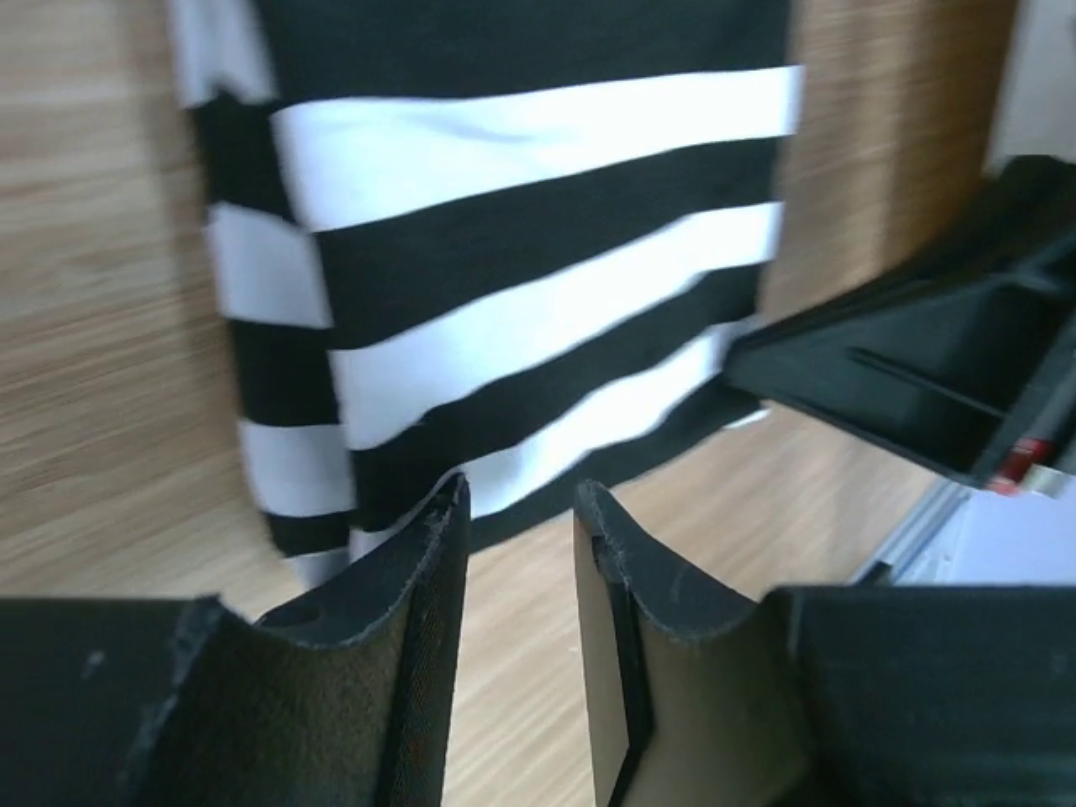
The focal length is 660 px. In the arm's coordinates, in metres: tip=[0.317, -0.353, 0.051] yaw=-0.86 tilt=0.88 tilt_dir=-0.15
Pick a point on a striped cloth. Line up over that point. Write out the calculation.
Striped cloth: pixel (495, 217)
Where the gripper would land: (491, 471)
Gap right in the image: about 0.000 m
Gap up in the image: about 0.058 m
Image right, in the arm's axes = (cos(yaw), sin(yaw)) = (cos(-0.86), sin(-0.86)) = (0.652, -0.758)
Image up, in the arm's axes = (-sin(yaw), cos(yaw)) = (0.758, 0.652)
Move = gap right * image right + gap up * image up = 0.000 * (0.652, -0.758) + 0.058 * (0.758, 0.652) = (0.044, 0.038) m
Goal = tip + move = (0.317, -0.353) + (0.044, 0.038) = (0.361, -0.315) m
Distance to move = sqrt(0.044^2 + 0.038^2) = 0.058 m
Lined up to begin with (within 0.02 m)? 0.058 >= 0.02, so no
